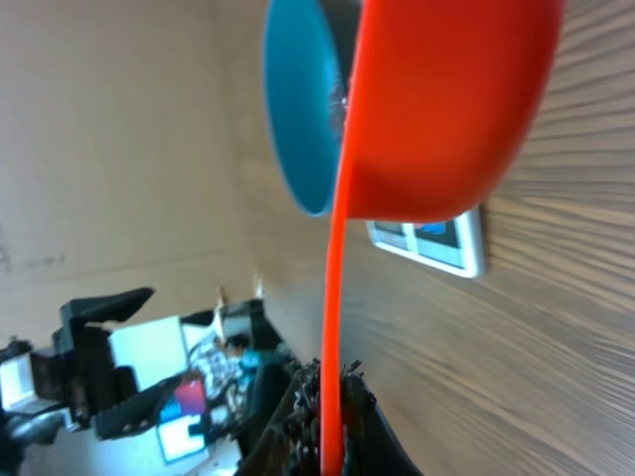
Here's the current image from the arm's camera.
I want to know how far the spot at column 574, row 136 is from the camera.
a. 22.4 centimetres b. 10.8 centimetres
a
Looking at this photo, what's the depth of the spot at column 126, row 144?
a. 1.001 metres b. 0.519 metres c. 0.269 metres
a
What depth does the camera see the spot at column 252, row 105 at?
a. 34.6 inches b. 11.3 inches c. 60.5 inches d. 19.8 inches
a
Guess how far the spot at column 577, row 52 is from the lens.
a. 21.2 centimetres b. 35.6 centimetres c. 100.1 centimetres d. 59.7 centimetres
a
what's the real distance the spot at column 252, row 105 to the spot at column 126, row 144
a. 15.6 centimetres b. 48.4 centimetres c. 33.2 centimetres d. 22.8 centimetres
c
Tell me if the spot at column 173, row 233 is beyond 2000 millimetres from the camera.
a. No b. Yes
a
